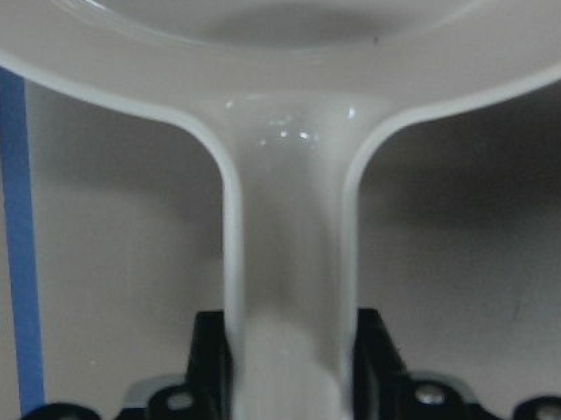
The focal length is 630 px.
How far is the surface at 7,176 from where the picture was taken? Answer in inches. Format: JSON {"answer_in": 8.3}
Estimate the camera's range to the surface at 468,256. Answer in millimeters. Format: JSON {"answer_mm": 222}
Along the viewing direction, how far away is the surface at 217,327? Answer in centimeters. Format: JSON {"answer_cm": 14.5}
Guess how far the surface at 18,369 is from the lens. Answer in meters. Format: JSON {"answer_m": 0.235}
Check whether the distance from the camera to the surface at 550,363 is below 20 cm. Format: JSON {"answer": false}
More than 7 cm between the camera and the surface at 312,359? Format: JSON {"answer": true}
